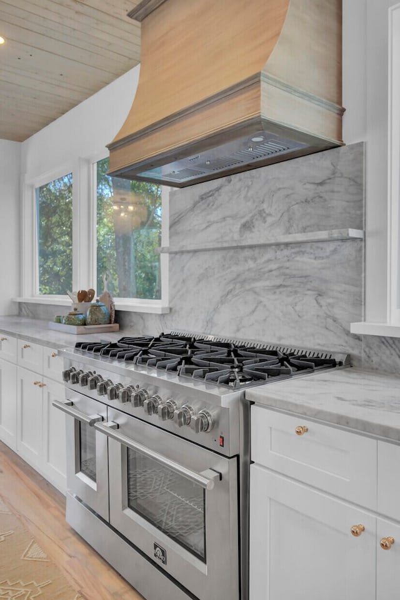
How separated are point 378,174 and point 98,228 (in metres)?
2.49

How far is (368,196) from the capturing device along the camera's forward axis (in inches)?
68.3

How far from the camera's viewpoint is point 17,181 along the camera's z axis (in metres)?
4.69

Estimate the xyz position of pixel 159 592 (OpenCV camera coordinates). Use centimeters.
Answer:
(-15, 108, 173)

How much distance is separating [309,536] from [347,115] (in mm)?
1494

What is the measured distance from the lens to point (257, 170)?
2168 millimetres

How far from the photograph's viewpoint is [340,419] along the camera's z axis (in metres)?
1.16

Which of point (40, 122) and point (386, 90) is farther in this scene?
point (40, 122)

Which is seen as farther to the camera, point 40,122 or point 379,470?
point 40,122

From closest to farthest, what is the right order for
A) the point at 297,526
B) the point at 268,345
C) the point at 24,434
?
the point at 297,526, the point at 268,345, the point at 24,434

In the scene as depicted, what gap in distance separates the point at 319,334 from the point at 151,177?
1.14 metres

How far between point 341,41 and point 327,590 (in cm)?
189

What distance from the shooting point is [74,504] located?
2.29 meters

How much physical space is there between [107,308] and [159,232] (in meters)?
0.65

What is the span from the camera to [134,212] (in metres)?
3.26

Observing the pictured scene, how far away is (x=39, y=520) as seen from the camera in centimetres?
245

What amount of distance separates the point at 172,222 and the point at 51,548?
5.84 ft

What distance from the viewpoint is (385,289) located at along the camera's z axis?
5.53 feet

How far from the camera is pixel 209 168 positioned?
2219 mm

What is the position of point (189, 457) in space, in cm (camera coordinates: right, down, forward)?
(-4, 53, 157)

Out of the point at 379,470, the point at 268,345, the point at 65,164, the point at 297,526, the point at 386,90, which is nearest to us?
the point at 379,470

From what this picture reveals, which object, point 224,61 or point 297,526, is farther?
point 224,61

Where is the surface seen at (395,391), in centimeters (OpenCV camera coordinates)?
(59, 27, 140)
